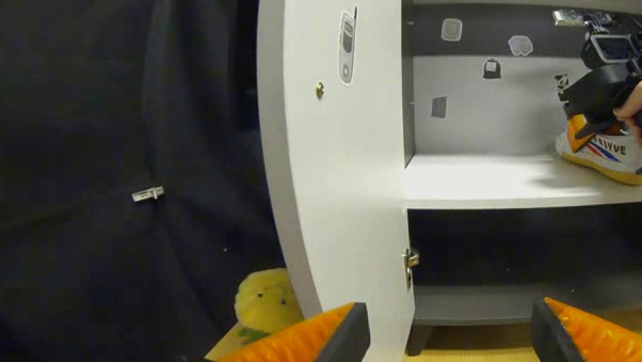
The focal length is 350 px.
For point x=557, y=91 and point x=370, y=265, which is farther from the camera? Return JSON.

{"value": "point x=557, y=91"}

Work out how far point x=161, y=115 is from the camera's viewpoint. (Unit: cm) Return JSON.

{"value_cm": 87.9}

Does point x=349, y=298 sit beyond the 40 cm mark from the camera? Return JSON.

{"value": false}

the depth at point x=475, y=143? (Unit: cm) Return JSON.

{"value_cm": 59.4}

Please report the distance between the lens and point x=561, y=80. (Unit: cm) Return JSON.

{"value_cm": 49.5}

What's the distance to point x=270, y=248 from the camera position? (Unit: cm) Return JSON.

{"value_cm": 96.4}

